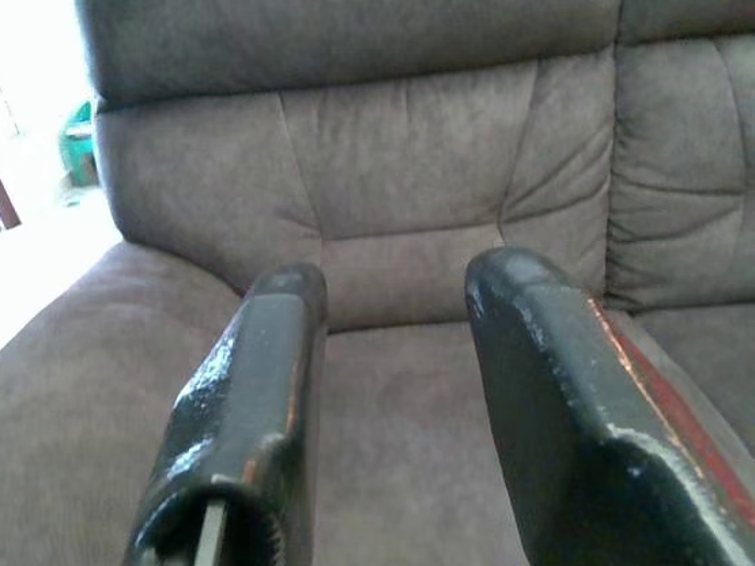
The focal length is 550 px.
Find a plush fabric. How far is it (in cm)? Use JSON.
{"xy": [163, 40], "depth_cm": 66.9}
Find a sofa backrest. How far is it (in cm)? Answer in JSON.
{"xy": [378, 132], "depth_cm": 68.1}
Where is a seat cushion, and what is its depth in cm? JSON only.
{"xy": [415, 519], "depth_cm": 45.3}
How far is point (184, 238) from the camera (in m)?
0.717
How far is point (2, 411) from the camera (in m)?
0.466
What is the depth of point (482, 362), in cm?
9.0
